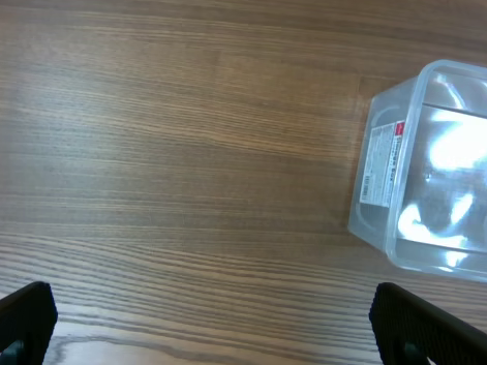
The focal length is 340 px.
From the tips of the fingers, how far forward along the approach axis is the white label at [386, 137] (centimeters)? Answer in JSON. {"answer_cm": 24.8}
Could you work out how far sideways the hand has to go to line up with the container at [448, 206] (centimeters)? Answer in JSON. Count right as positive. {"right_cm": 27.8}
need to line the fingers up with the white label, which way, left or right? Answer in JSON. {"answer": "right"}
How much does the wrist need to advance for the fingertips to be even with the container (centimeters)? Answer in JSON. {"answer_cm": 27.4}
